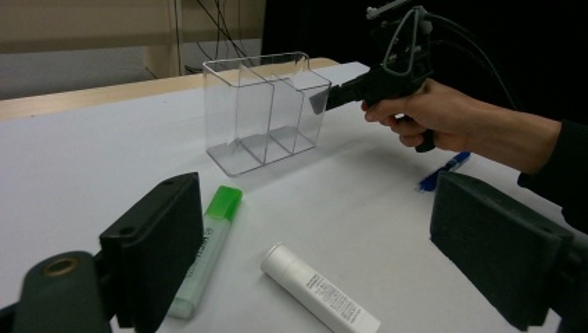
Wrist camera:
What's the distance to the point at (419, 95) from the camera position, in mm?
312 mm.

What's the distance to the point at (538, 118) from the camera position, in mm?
278 mm.

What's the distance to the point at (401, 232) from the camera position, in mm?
287 mm.

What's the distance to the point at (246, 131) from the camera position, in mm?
287 mm.

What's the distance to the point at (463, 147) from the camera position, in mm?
317 mm.

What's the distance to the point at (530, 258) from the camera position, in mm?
66 mm.

